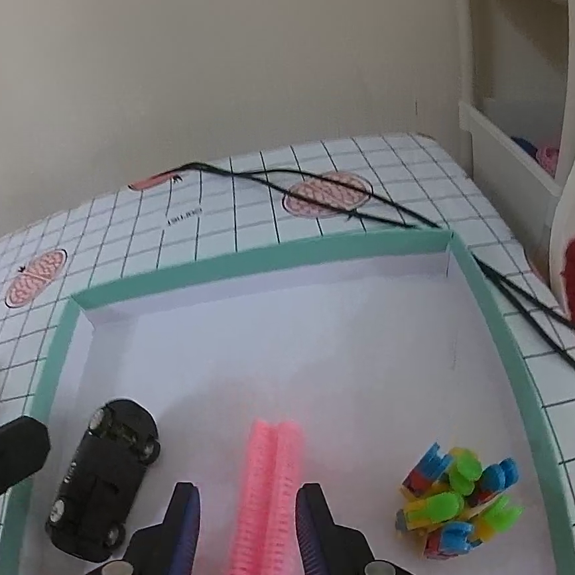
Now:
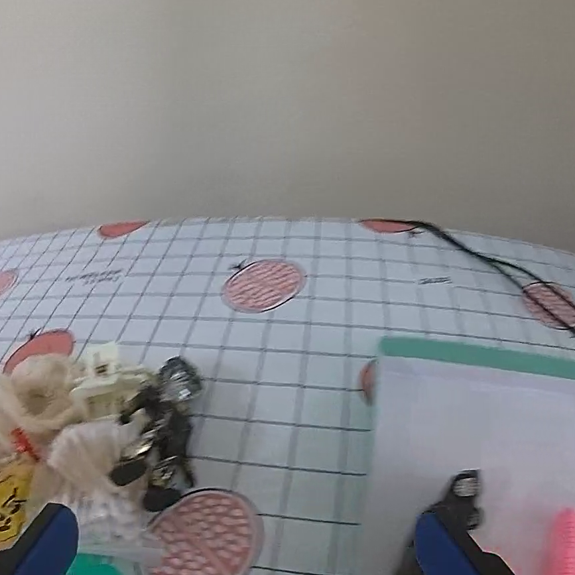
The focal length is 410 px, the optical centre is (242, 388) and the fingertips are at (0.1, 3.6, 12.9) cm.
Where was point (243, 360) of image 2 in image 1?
[5, 351]
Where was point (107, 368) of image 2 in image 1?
out of view
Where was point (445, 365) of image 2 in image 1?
[158, 296]
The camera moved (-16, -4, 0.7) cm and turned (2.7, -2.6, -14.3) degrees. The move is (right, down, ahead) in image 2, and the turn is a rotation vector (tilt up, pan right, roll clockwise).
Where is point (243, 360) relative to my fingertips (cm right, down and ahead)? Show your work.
Match in image 1: (5, 351)
Lens distortion: too large to triangulate
Depth by eye: about 28.0 cm
Right of the camera = (x - centre x) * depth / focal length = (243 - 242) * 28.0 / 410 = 0.1 cm
Down from the camera = (y - centre y) * depth / focal length = (360 - 388) * 28.0 / 410 = -1.9 cm
From the fingertips = (right, down, depth) - fingertips = (0.1, -1.9, 28.0) - (0.1, 3.6, 12.9) = (0.0, -5.5, 15.1) cm
Would closing now pinch that exact spot? no
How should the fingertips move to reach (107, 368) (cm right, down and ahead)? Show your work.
Match in image 1: out of view, so can't triangulate
Depth by eye: about 23.3 cm
Right of the camera: about -8.0 cm
Down from the camera: about -1.2 cm
From the fingertips = (right, down, depth) - fingertips = (-8.0, -1.2, 23.3) - (0.1, 3.6, 12.9) = (-8.1, -4.8, 10.4) cm
Would closing now pinch that exact spot? no
